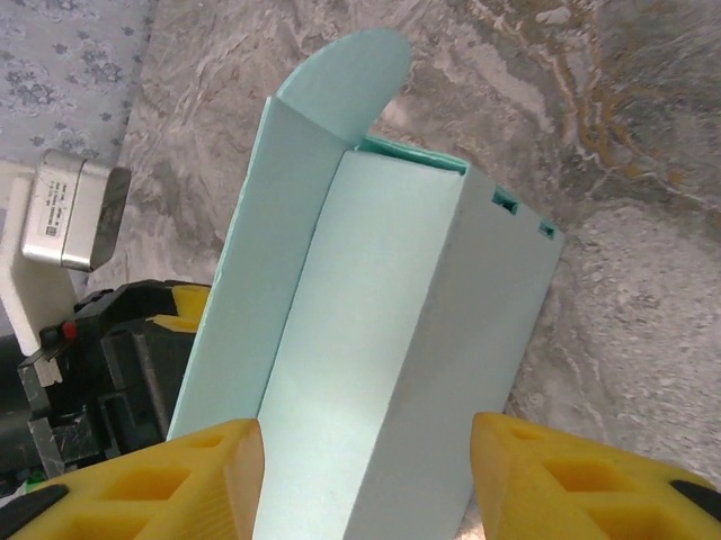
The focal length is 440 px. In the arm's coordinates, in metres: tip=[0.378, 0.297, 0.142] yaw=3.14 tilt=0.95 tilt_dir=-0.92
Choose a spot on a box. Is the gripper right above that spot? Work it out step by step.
Box: pixel (383, 338)
Where the gripper would land: (557, 409)
Offset right in the picture ~ -0.012 m
Offset up in the picture ~ 0.024 m
Picture right, in the arm's axes = (cos(yaw), sin(yaw)) = (cos(3.14), sin(3.14)) = (-1.000, 0.002)
Picture up, in the arm's axes = (-sin(yaw), cos(yaw)) = (-0.002, -1.000)
Move = offset right * picture right + offset up * picture up = -0.012 * (-1.000, 0.002) + 0.024 * (-0.002, -1.000) = (0.012, -0.024) m
Target = tip + move = (0.378, 0.297) + (0.012, -0.024) = (0.390, 0.273) m
Distance to move = sqrt(0.012**2 + (-0.024)**2) = 0.027 m
Lined up (within 0.02 m)? 0.027 >= 0.02, so no
